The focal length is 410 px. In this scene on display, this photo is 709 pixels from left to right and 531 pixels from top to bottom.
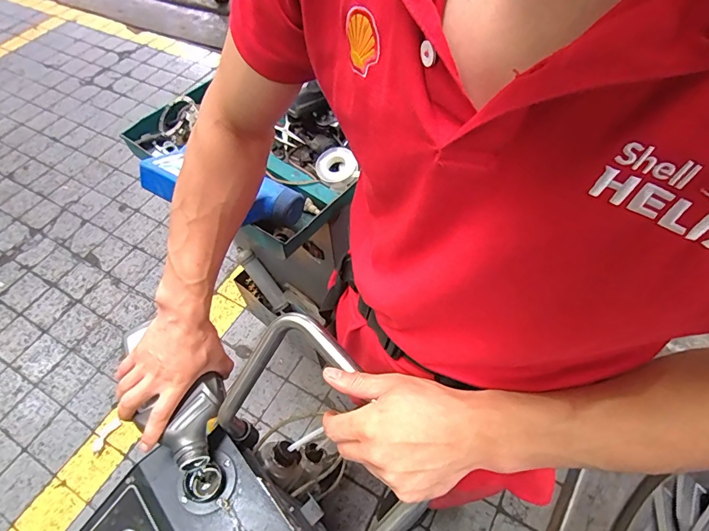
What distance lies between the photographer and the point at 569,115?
0.18 meters

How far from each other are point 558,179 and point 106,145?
2.46 metres

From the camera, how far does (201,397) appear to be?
540 millimetres

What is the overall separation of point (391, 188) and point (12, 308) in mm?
1921

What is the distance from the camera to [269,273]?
3.862 ft

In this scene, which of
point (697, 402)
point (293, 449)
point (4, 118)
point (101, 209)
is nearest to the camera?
point (697, 402)

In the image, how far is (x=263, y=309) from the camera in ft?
3.94

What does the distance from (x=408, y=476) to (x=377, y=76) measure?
303 mm

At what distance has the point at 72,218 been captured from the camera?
188.1 cm

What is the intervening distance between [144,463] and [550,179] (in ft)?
1.98

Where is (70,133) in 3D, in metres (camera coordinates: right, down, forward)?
(-1.486, -0.689, 2.166)

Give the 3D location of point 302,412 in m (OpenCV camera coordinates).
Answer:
(-0.181, 0.510, 1.438)

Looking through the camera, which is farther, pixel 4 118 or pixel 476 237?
pixel 4 118

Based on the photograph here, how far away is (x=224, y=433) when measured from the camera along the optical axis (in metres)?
0.58

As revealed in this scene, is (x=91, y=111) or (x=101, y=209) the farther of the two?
(x=91, y=111)

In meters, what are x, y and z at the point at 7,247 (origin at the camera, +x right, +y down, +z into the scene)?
(-1.500, -0.080, 1.791)

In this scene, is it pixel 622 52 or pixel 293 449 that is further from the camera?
pixel 293 449

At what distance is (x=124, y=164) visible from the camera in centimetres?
209.3

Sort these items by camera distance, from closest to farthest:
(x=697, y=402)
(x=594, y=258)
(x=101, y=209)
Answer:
(x=594, y=258)
(x=697, y=402)
(x=101, y=209)

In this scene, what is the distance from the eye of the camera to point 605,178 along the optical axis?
7.31 inches

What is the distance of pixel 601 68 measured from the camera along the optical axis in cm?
15.1

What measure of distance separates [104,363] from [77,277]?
0.43m

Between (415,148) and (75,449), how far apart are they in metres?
1.60
